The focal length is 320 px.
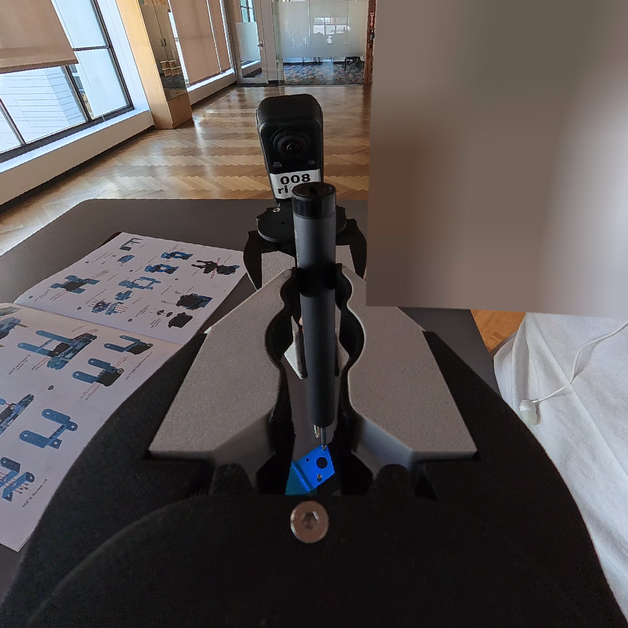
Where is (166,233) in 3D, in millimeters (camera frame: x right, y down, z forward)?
(-275, -154, 595)

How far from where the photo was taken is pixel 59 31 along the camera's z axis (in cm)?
367.9

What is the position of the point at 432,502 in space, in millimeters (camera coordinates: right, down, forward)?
(20, 31, 54)

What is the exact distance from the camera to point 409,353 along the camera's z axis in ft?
0.287

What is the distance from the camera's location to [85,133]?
13.760ft

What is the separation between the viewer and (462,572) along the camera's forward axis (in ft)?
0.152

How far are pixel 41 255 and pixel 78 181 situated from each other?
4255mm

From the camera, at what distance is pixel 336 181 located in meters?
3.510

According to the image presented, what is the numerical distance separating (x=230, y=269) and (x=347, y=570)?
0.490 meters

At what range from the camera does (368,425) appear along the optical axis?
0.230 ft

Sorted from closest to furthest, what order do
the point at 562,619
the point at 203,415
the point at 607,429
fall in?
the point at 562,619, the point at 203,415, the point at 607,429

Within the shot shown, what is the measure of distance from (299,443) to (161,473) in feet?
0.825

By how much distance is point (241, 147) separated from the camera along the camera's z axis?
15.235ft

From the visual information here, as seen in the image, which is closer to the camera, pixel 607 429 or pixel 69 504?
pixel 69 504

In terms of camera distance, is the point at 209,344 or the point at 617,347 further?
the point at 617,347

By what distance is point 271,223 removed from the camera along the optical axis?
0.256 meters

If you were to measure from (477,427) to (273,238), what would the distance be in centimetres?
20.4

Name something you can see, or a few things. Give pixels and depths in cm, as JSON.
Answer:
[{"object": "open picture manual", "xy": [84, 351], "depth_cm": 36.9}, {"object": "dark grey pen-shaped screwdriver", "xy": [316, 330], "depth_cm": 15.1}, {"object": "bracket", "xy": [311, 468], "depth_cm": 23.5}]
